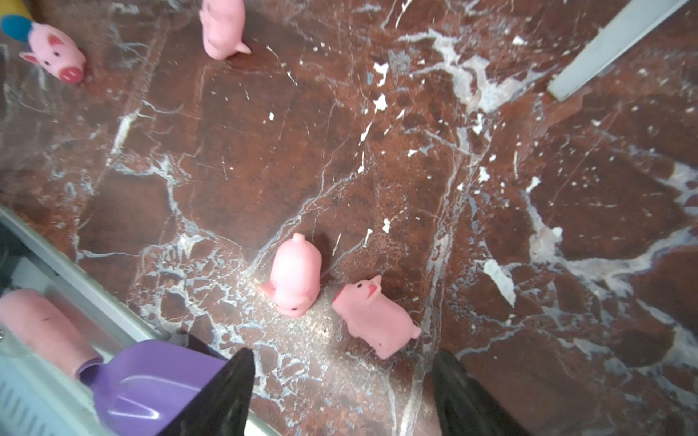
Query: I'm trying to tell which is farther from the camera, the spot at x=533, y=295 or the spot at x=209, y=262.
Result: spot at x=209, y=262
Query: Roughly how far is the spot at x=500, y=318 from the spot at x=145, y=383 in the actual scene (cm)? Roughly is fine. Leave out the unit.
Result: 23
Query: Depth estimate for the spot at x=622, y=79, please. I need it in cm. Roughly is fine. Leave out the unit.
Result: 15
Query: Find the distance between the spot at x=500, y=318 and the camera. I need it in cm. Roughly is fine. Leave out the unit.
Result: 15
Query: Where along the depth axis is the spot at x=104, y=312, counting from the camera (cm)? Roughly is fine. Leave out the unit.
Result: 20
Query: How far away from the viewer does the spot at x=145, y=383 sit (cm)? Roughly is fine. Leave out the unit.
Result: 16
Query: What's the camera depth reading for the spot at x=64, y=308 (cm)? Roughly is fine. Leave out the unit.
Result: 20
